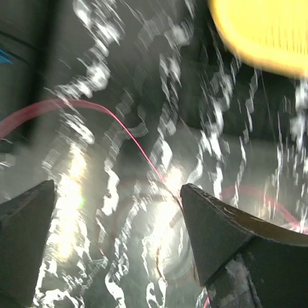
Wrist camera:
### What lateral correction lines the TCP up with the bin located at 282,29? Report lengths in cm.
right by 15.6 centimetres

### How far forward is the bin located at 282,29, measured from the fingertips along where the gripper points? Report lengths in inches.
6.6 inches

